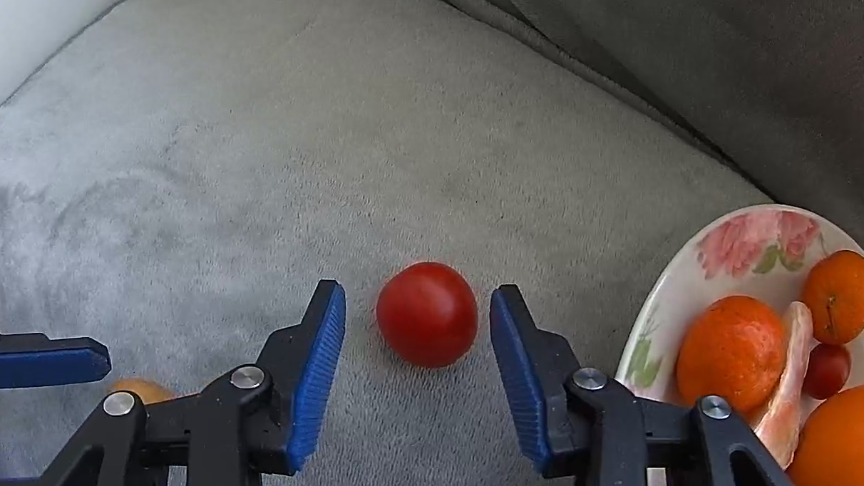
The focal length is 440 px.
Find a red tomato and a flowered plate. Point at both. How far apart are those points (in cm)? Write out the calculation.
Red tomato: at (428, 307), depth ≈ 12.4 cm
Flowered plate: at (760, 252), depth ≈ 13.0 cm
Offset in the image plane ≈ 13.1 cm
Depth offset = 13.0 - 12.4 = 0.6 cm
Distance = √(offset in the image plane² + depth offset²) = √(13.1² + 0.6²) = 13.1 cm
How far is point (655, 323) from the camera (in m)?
0.113
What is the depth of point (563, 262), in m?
0.157
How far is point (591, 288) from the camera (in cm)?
15.0
